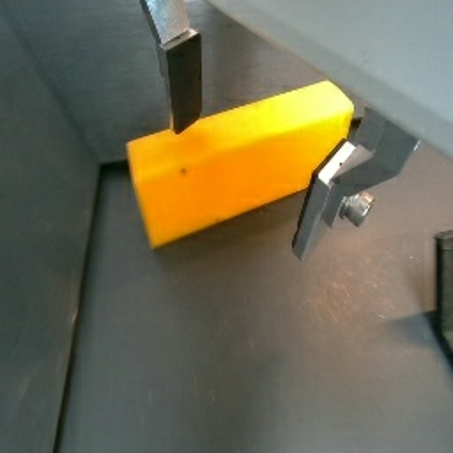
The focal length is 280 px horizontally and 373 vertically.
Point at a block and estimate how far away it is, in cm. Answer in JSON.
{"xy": [229, 163], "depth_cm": 17.6}
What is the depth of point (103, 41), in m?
0.223
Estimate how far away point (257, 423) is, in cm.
13.7
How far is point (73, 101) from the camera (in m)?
0.225
